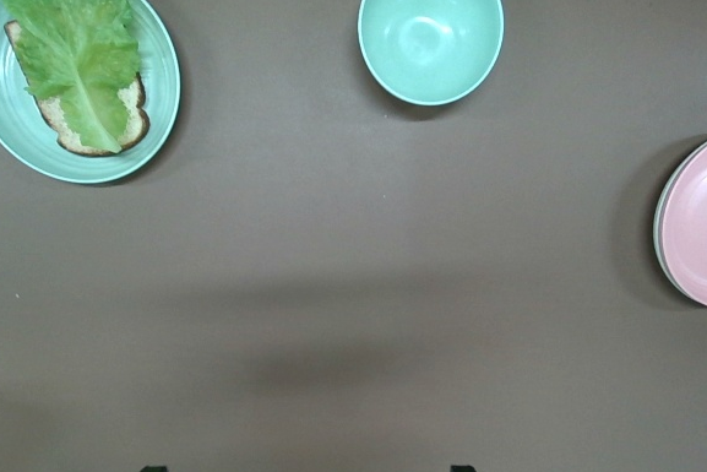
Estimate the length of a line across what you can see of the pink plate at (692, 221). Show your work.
True size ≈ 15.6 cm
Opposite edges: (692, 156), (692, 298)
Apparent size = 298 - 156 = 142 px
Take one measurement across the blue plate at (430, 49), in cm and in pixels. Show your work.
True size ≈ 12.8 cm
Opposite edges: (362, 51), (499, 51)
Apparent size = 499 - 362 = 137 px
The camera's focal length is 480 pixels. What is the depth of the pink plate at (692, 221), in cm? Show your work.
Distance from the camera = focal length * true size / apparent size = 480 * 15.6 / 142 = 52.7 cm
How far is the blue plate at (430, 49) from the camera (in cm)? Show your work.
Distance from the camera = focal length * true size / apparent size = 480 * 12.8 / 137 = 44.8 cm
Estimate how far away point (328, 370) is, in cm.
55.2
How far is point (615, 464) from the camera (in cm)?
59.5
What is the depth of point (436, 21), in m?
0.469
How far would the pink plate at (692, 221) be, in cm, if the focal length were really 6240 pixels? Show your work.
Distance from the camera = focal length * true size / apparent size = 6240 * 15.6 / 142 = 685.5 cm
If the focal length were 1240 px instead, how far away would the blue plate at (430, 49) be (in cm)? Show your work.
Distance from the camera = focal length * true size / apparent size = 1240 * 12.8 / 137 = 115.9 cm
